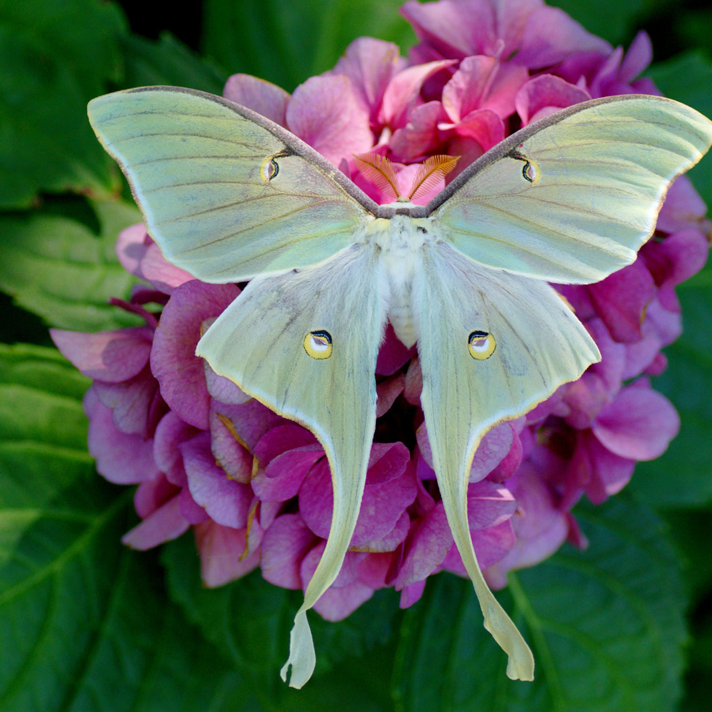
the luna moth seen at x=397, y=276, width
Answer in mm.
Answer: 86 mm
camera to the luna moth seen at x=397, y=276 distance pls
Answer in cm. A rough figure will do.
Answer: 20 cm
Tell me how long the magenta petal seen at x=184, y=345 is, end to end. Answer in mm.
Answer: 24 mm
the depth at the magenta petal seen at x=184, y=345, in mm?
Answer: 205 mm
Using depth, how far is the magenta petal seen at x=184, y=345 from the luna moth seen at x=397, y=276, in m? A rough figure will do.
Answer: 0.04 m
